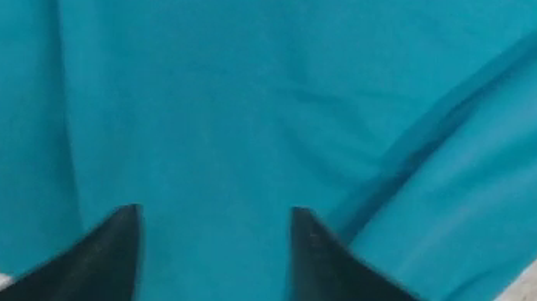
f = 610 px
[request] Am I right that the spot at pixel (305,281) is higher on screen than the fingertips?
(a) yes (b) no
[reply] b
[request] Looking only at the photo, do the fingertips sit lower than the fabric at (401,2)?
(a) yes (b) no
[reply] a
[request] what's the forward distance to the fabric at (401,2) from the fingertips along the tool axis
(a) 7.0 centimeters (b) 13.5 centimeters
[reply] b
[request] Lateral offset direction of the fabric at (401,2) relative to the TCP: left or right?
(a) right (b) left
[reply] a
